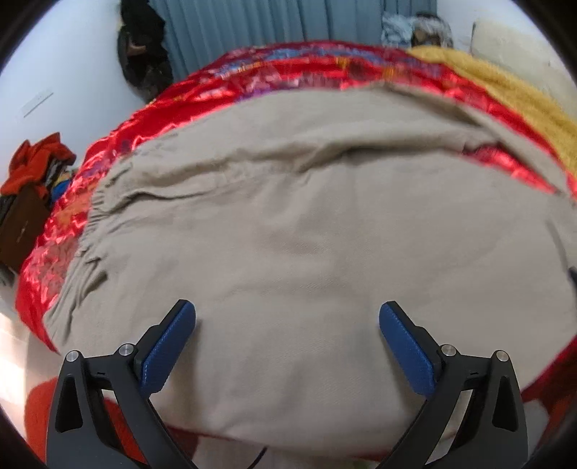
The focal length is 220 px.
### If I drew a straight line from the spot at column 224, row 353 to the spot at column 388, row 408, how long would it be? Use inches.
3.4

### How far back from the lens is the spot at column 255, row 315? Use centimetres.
10.9

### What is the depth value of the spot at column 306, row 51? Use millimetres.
743

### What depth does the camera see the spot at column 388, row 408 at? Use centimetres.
7.4

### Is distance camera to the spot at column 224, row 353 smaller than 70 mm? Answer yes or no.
no

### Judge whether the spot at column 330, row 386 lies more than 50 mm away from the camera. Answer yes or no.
yes

